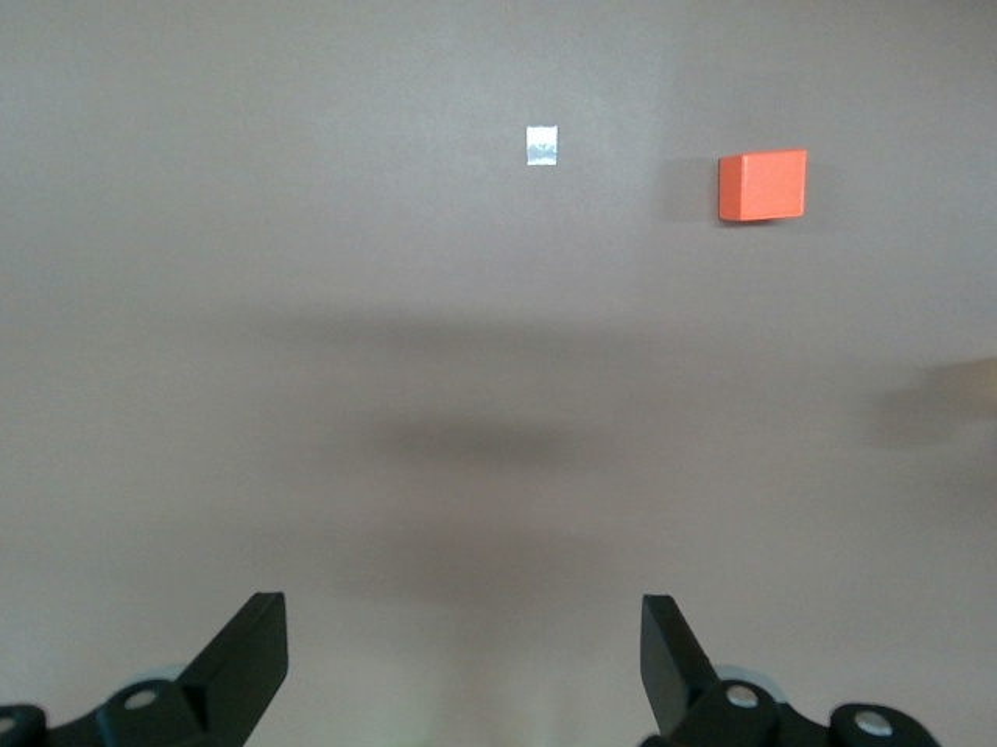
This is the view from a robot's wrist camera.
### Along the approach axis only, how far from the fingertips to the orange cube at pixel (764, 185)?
0.305 m

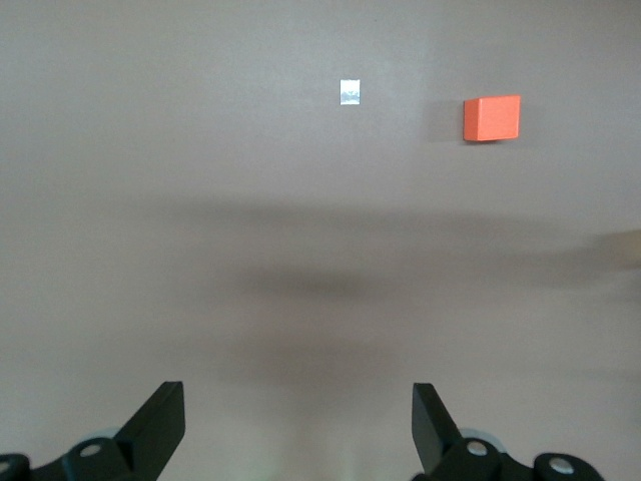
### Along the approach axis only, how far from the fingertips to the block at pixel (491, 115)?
0.305 m

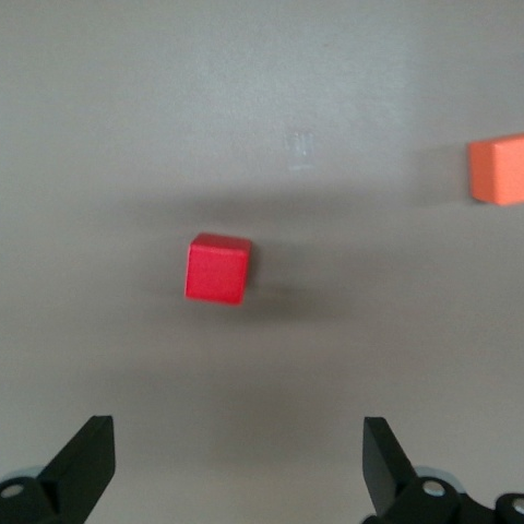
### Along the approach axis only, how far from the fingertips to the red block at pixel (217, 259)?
0.193 m

